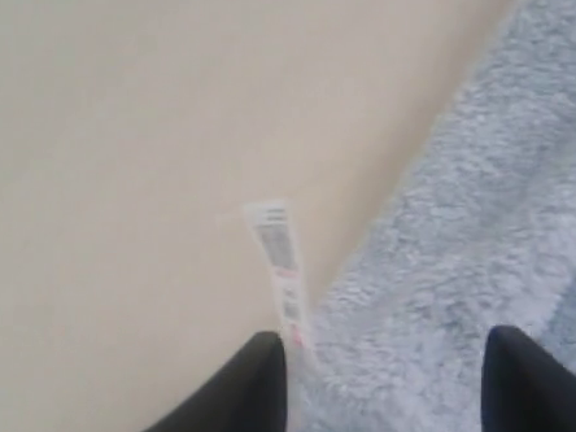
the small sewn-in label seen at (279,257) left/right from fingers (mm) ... left 38
